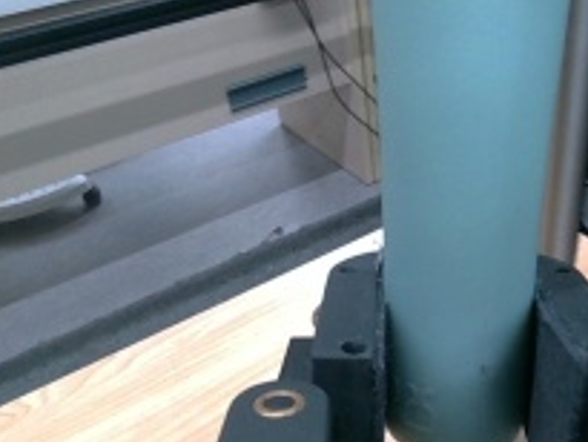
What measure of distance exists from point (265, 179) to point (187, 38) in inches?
24.38

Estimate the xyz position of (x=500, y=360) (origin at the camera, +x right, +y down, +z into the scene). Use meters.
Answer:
(0.030, 0.020, 0.085)

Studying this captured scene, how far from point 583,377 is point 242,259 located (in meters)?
1.608

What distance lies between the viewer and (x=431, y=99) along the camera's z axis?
0.074 metres

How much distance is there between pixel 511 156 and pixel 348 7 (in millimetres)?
1574

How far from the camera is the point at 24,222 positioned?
2.012 meters

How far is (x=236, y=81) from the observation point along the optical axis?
1555 millimetres

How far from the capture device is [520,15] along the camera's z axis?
2.73 inches

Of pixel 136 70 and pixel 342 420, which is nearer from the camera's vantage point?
pixel 342 420

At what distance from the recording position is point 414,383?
0.089 m

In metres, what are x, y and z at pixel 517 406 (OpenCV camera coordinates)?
(0.034, 0.028, 0.090)

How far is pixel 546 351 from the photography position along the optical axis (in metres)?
0.083

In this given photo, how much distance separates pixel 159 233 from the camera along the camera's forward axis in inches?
72.18

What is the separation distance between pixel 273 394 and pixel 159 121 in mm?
1495

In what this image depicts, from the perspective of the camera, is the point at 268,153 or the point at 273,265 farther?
the point at 268,153

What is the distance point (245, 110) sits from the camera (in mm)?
1600

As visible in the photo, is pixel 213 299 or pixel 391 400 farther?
pixel 213 299

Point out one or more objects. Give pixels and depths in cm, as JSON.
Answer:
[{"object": "handle", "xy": [460, 185], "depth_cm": 7.7}]
